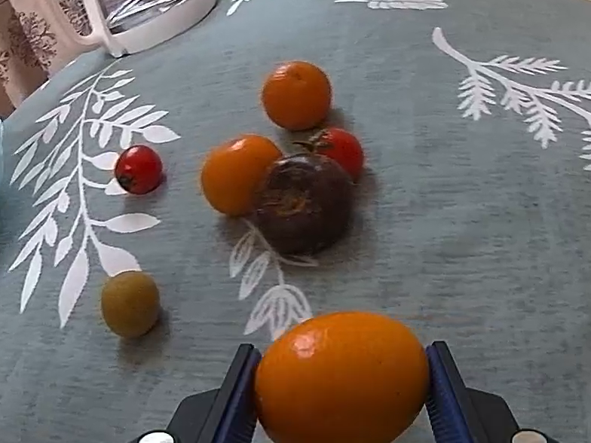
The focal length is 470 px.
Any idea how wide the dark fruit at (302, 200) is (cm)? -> 4.1 cm.
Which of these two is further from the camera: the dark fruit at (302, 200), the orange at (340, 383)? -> The dark fruit.
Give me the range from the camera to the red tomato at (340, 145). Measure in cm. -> 21.0 cm.
